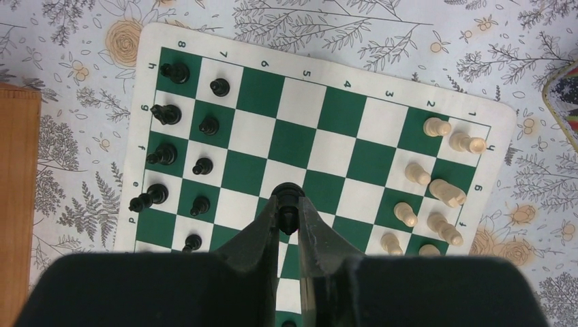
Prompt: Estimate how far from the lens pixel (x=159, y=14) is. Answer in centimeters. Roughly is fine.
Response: 25 centimeters

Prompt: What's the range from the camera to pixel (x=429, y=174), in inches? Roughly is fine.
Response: 10 inches

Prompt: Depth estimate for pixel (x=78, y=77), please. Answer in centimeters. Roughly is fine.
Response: 26 centimeters

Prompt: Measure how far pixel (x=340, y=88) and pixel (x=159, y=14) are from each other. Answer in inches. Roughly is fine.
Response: 7 inches

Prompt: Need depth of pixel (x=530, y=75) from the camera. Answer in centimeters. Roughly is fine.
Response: 25 centimeters

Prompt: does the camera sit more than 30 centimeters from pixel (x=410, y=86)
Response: no

